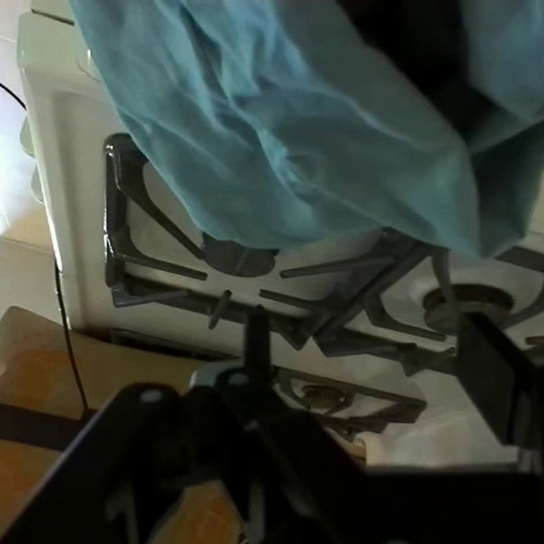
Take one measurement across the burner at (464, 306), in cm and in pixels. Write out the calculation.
Physical span ≈ 7.5 cm
Edges: (424, 316), (510, 296)
Span in pixels = √((510 - 424)² + (316 - 296)²) = 88 px
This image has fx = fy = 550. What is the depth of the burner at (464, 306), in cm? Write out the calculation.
Depth = focal length · physical span / span in pixels = 550 · 7.5 / 88 = 46.9 cm
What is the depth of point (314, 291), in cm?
50.3
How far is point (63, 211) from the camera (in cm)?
44.7
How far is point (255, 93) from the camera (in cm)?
18.9
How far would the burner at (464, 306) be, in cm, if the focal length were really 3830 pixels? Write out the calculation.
Depth = focal length · physical span / span in pixels = 3830 · 7.5 / 88 = 326.4 cm
